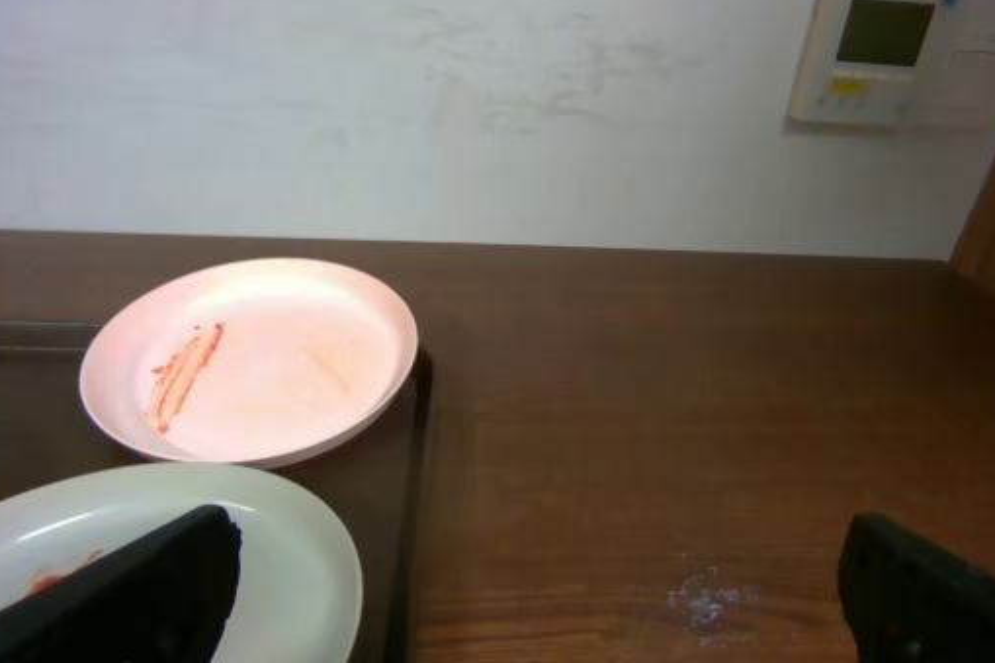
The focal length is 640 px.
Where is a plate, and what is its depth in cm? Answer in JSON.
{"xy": [249, 366], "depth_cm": 39.5}
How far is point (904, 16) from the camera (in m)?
0.56
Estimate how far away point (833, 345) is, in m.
0.51
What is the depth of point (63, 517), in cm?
27.9
